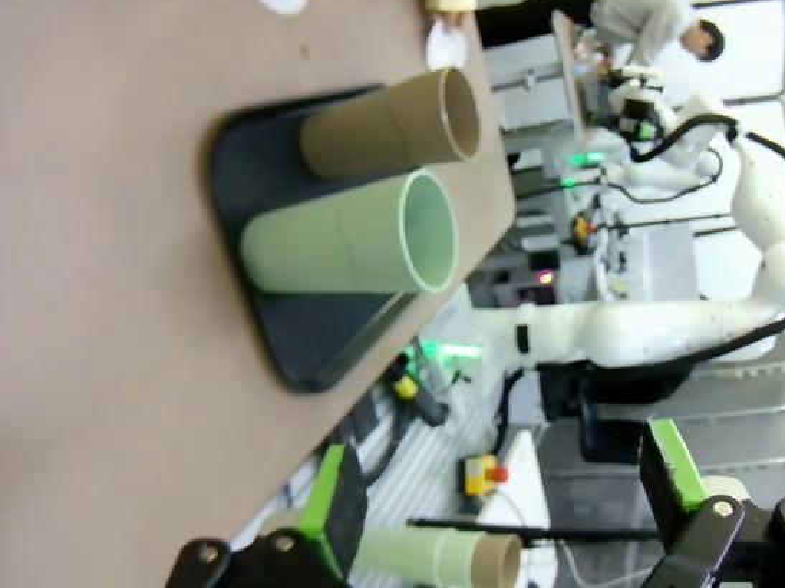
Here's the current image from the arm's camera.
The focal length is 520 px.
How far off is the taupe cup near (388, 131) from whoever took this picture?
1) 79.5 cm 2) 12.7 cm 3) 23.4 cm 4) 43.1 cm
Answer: 4
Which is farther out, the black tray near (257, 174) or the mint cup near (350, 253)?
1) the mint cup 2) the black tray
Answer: 2
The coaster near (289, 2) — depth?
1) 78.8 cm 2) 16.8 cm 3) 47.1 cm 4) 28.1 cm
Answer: 3
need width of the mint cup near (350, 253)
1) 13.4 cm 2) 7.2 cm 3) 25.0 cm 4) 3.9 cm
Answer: 2
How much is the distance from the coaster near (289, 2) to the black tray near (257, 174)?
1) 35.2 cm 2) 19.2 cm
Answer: 2
